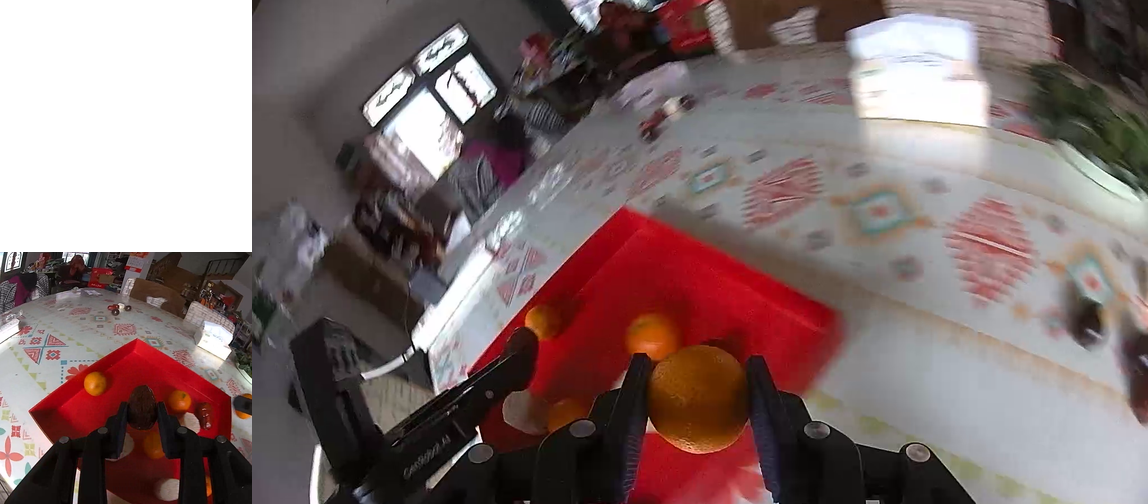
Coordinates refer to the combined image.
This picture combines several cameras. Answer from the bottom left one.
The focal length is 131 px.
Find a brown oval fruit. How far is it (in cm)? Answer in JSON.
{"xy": [142, 408], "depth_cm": 10.7}
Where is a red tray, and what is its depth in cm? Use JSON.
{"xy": [109, 374], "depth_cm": 21.1}
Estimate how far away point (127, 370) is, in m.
0.23
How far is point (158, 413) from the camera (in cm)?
10.2
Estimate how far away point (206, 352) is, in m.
0.43
